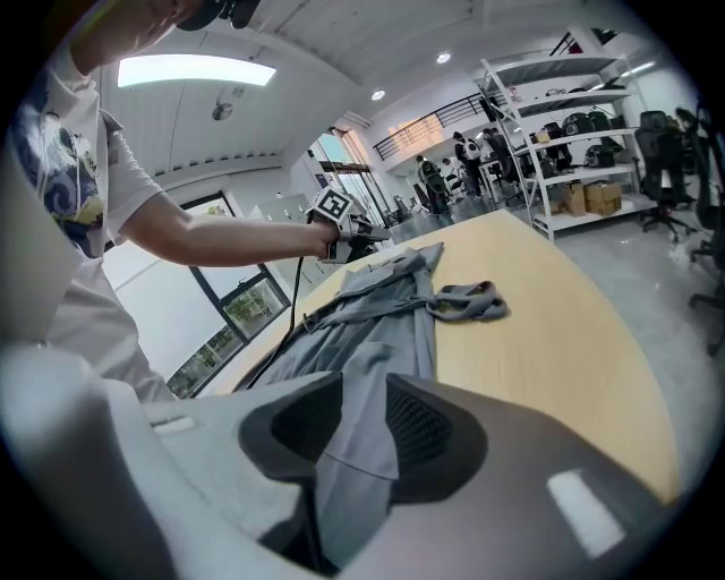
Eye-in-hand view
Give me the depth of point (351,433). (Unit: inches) Around 6.6 in
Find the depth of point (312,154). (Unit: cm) Around 339.6 cm
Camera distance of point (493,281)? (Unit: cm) Around 28.1 cm
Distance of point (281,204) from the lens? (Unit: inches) Around 83.6 in
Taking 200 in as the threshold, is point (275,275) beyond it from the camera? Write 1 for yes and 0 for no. 0
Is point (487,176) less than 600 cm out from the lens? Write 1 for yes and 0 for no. 1
